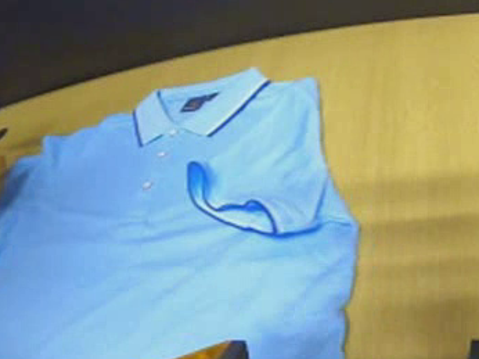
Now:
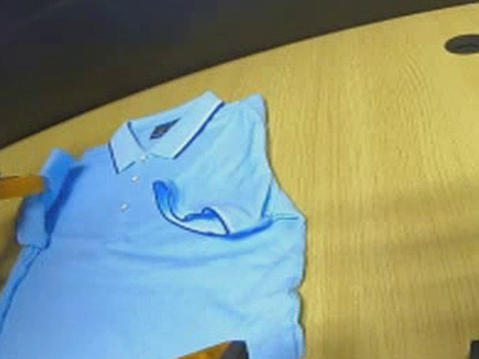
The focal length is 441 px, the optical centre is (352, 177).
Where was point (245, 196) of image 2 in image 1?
[295, 191]
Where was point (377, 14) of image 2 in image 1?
[442, 9]
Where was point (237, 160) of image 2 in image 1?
[284, 148]
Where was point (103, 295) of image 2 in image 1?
[114, 283]
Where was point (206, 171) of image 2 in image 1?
[247, 156]
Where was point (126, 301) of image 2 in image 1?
[141, 293]
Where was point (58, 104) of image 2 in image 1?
[84, 62]
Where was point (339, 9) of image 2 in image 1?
out of view
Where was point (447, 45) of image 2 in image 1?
out of view
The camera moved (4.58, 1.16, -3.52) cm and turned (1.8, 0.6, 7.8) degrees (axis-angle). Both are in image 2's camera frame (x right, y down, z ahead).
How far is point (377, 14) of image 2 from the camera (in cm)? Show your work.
Match in image 1: (442, 9)
Lens distortion: too large to triangulate
Estimated depth ≈ 60.5 cm
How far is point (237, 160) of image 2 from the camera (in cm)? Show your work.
Match in image 1: (284, 148)
Lens distortion: small
Without the rotation = (284, 148) rotated by (-1.8, -0.6, -7.8) degrees = (277, 172)
Shift in x = 277 − 237 = 40 px
Pixels from centre = 277 − 352 = -75 px
Depth = (focal length × move right − pixels from centre × move ahead) ÷ shift = (441 × 4.58 − (-75) × (-3.52)) ÷ 40 = (2019.78 − 264) ÷ 40 = 1755.78 ÷ 40 = 43.9 cm
